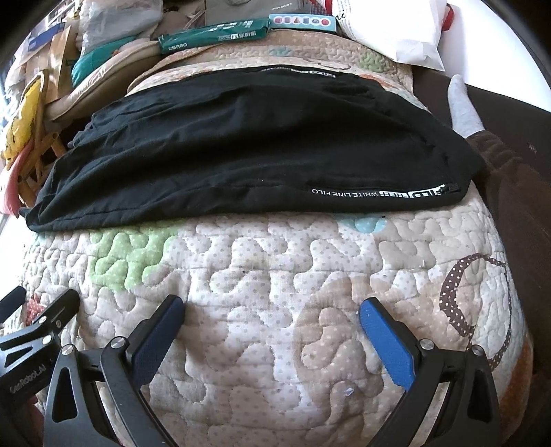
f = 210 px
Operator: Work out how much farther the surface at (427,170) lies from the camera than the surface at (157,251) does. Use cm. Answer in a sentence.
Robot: Compared with the surface at (157,251), the surface at (427,170) is farther from the lens by 3.9 cm.
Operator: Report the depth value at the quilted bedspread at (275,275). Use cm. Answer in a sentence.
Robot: The image puts the quilted bedspread at (275,275) at a depth of 11.7 cm.
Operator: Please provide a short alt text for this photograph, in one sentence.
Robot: Dark fabric is laid across a pale quilted bedspread, with robotic gripper fingers in the foreground.
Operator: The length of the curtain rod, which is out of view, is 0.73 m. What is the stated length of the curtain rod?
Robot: 0.73 m
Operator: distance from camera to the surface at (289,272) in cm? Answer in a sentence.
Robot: From the lens, the surface at (289,272) is about 11.8 cm away.
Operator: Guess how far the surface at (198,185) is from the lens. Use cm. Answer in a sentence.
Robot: The z-distance from the camera to the surface at (198,185) is 13.8 cm.
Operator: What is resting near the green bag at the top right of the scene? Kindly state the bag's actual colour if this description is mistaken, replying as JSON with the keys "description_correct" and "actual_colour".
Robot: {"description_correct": false, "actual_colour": "white"}
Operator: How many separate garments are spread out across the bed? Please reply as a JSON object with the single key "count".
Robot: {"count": 1}
